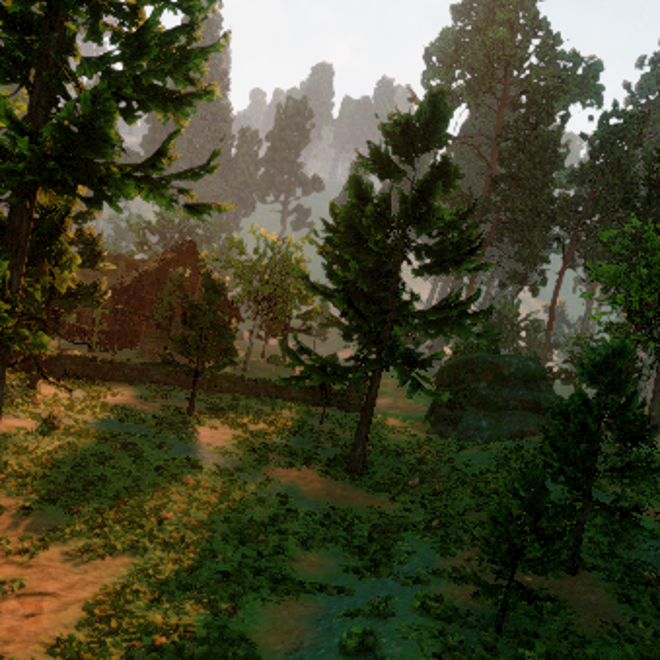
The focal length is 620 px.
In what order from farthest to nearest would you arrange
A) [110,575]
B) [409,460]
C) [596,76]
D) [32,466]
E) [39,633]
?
1. [596,76]
2. [409,460]
3. [32,466]
4. [110,575]
5. [39,633]

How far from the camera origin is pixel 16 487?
16706 mm

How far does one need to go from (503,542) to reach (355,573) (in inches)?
197

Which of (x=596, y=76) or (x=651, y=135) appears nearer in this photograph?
(x=596, y=76)

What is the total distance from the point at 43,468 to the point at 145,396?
10144 mm

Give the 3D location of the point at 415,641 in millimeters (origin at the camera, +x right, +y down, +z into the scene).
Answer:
(1688, 6127, 11836)

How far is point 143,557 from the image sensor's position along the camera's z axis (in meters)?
15.3

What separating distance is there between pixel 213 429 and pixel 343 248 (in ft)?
30.8

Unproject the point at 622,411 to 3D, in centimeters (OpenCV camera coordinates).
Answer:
(712, 203, 1497)

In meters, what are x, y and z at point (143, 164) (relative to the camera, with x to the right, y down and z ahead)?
(-3.98, -3.49, 13.61)

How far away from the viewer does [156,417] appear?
25.1 meters

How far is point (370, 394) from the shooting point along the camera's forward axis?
2361cm

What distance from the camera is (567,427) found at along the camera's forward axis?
1600 cm

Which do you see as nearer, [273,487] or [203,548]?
[203,548]

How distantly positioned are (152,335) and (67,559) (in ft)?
79.1

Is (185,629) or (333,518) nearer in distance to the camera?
(185,629)

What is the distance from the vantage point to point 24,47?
15.0 metres

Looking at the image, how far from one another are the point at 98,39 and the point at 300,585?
13.9 meters

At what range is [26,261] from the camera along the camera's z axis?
14.3 metres

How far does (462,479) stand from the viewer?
23.9m

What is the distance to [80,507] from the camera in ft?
55.3

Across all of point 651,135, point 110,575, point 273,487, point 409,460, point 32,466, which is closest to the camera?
point 110,575

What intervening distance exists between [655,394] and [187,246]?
117ft
